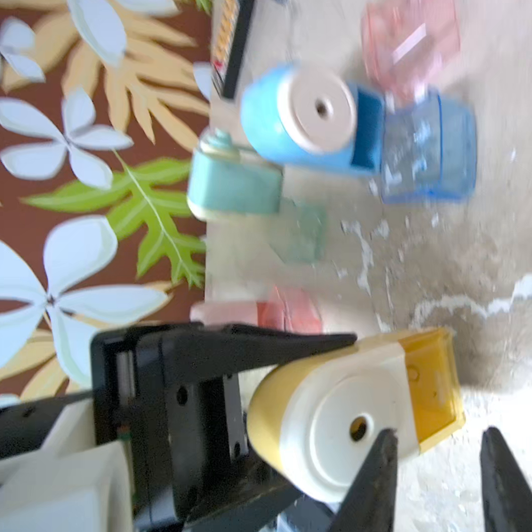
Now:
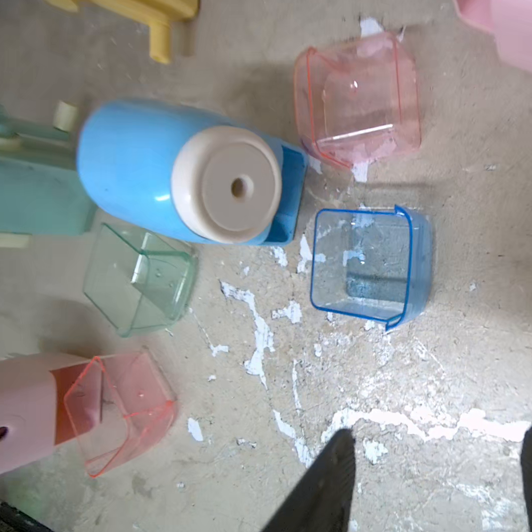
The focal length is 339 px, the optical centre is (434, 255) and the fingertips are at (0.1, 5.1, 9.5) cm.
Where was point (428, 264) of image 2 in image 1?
[473, 149]
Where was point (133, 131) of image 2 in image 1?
[261, 88]
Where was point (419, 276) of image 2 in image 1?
[466, 162]
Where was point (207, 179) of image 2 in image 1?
[297, 102]
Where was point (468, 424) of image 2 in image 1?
[522, 291]
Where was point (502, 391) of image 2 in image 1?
out of view
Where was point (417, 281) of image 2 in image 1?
[465, 166]
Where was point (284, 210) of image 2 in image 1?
[370, 145]
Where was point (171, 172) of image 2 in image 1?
[276, 104]
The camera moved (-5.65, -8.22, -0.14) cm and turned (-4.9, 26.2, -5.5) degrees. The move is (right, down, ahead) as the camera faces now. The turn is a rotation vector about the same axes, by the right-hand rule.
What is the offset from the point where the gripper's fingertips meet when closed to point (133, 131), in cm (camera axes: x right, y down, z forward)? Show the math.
In image 1: (261, 88)
Lens distortion: small
With the camera's turn undone = (261, 88) rotated by (4.9, -26.2, 5.5) degrees = (-11, -80)
Shift in y = -80 - 131 = -211 px
Pixels from centre = -80 - 255 = -335 px
Depth = (focal length × move down - pixels from centre × move ahead) / shift = (339 × (-8.22) - (-335) × (-0.14)) / (-211) = (-2786.58 - 46.9) / (-211) = -2833.48 / (-211) = 13.4 cm
Right of the camera ≈ -12.0 cm
Down from the camera ≈ -4.6 cm
From the fingertips = (right, down, depth) - fingertips = (-12.0, -4.6, 13.4) - (0.1, 5.1, 9.5) = (-12.1, -9.7, 3.9) cm
Would closing now pinch that exact spot? no
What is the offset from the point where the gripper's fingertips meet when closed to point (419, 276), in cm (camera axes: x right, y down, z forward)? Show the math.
In image 1: (466, 162)
Lens distortion: small
With the camera's turn undone = (466, 162) rotated by (4.9, -26.2, 5.5) degrees = (315, 119)
Shift in y = 119 - 276 = -157 px
Pixels from centre = 119 - 255 = -136 px
Depth = (focal length × move down - pixels from centre × move ahead) / shift = (339 × (-8.22) - (-136) × (-0.14)) / (-157) = (-2786.58 - 19.04) / (-157) = -2805.62 / (-157) = 17.9 cm
Right of the camera = (x - centre x) × depth / focal length = (419 - 434) × 17.9 / 339 = -0.8 cm
Down from the camera = (y - centre y) × depth / focal length = (276 - 255) × 17.9 / 339 = 1.1 cm
From the fingertips = (right, down, depth) - fingertips = (-0.8, 1.1, 17.9) - (0.1, 5.1, 9.5) = (-0.9, -4.0, 8.4) cm
Would closing now pinch that exact spot? no
